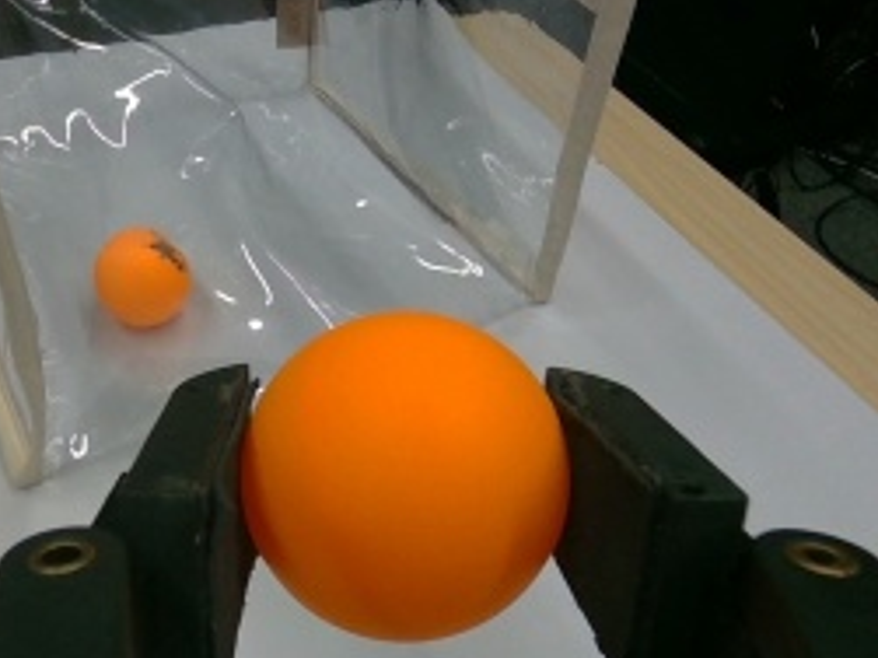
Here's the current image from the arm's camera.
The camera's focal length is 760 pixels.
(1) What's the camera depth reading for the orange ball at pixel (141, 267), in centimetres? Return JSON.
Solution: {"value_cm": 30.4}
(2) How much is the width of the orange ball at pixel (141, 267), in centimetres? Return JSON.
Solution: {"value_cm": 3.9}
